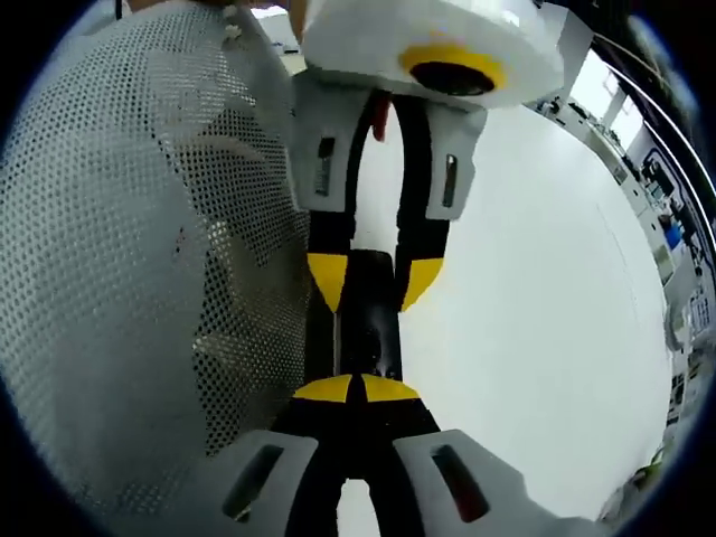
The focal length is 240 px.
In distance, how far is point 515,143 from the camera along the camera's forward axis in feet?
1.060

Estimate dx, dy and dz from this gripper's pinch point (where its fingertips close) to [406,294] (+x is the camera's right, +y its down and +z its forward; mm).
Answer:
(19, -39, 13)

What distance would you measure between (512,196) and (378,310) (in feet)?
0.790

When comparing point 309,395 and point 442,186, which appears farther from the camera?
point 442,186

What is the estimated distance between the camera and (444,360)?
0.151 m

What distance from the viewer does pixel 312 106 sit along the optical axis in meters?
0.079

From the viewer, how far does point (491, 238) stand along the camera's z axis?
0.205 m

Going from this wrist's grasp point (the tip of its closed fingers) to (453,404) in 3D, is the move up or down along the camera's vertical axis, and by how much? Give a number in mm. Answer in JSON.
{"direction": "down", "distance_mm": 41}

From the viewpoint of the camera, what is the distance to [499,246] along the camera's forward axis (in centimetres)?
20.2

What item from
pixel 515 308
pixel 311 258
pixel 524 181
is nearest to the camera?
pixel 311 258

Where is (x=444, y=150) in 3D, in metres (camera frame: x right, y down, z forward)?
(0.042, -0.055, 0.096)

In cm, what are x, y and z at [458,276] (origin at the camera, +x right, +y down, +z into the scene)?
(8.4, 0.7, 18.2)

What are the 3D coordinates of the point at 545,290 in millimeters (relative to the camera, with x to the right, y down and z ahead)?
(195, 23, 185)

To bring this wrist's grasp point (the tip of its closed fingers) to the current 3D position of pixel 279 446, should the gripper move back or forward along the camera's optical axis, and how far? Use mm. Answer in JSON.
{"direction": "back", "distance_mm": 78}

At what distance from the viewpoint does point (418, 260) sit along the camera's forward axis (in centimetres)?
12.6

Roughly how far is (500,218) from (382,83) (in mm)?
211

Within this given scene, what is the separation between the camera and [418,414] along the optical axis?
0.070m

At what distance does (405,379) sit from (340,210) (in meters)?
0.115

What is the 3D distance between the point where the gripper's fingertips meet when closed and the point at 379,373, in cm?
0.8

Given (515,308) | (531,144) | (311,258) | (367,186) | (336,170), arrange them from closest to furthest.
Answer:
(336,170)
(311,258)
(515,308)
(367,186)
(531,144)

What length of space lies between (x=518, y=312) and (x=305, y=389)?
0.612 feet

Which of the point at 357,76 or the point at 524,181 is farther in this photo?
the point at 524,181

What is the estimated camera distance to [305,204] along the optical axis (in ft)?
0.345

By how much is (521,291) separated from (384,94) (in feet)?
0.657

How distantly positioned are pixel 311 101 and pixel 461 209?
89 mm

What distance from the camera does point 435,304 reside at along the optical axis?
17.0 centimetres

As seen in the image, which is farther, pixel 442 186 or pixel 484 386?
pixel 484 386
